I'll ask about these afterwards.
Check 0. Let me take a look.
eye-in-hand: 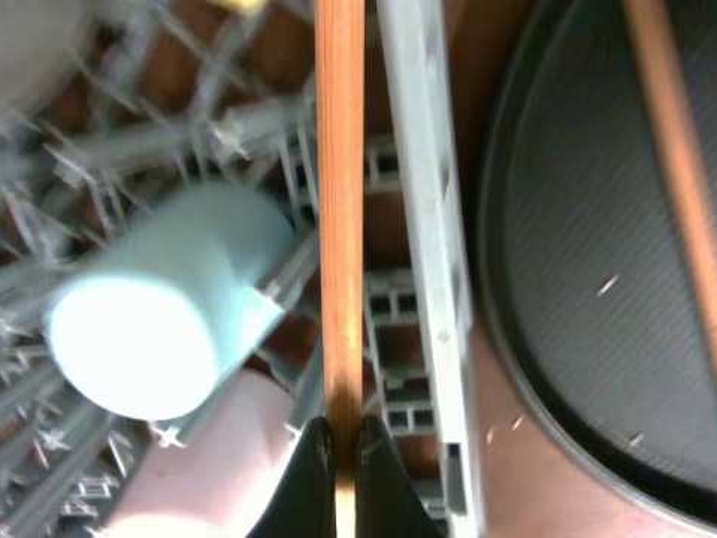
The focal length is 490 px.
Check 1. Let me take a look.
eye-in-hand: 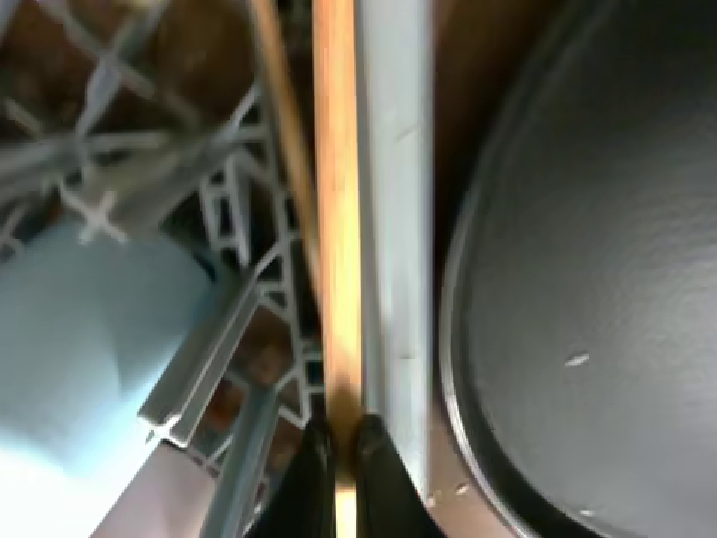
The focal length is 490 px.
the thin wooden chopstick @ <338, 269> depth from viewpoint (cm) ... 8.7
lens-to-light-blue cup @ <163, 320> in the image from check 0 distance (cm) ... 15.1
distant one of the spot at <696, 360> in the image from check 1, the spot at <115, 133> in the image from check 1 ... spot at <696, 360> in the image from check 1
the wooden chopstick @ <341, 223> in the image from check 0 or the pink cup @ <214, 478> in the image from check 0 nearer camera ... wooden chopstick
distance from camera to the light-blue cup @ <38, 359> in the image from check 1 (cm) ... 12.0
